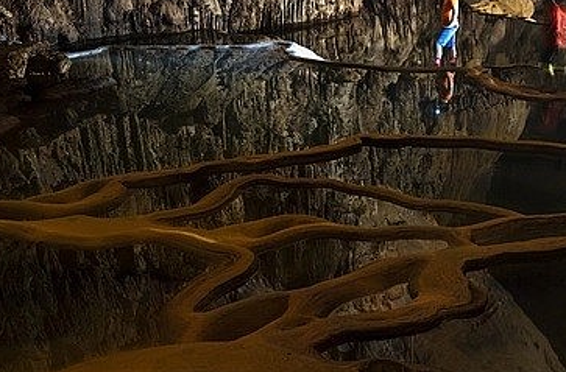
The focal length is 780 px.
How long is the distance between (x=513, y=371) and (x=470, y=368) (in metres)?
0.23

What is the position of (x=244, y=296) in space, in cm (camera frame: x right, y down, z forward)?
(-26, 75, 529)

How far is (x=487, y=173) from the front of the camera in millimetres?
7796

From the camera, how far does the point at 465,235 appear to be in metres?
6.12

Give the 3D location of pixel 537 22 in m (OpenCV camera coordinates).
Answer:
(5.84, -3.76, 17.82)

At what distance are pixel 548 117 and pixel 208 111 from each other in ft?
14.3

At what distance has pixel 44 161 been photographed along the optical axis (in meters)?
8.28

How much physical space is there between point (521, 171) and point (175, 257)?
3.84 metres

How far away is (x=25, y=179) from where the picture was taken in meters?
7.68

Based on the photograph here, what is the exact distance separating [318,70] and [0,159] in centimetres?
573

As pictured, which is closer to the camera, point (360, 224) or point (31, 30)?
point (360, 224)

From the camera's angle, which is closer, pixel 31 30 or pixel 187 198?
pixel 187 198

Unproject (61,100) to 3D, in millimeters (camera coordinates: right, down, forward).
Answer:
(-3081, -1194, 10795)

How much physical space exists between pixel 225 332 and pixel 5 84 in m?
7.96

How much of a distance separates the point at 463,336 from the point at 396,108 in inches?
234

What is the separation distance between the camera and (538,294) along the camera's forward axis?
17.3 ft

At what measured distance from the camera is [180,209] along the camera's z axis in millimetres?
6619

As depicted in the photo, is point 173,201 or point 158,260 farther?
point 173,201

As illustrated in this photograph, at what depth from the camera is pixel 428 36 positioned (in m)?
15.7

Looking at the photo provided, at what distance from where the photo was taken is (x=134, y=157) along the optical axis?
27.3 feet

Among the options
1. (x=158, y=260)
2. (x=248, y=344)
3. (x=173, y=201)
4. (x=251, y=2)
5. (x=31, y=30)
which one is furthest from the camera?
(x=251, y=2)

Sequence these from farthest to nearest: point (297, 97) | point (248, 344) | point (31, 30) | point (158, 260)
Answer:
point (31, 30)
point (297, 97)
point (158, 260)
point (248, 344)

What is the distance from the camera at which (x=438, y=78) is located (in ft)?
39.4
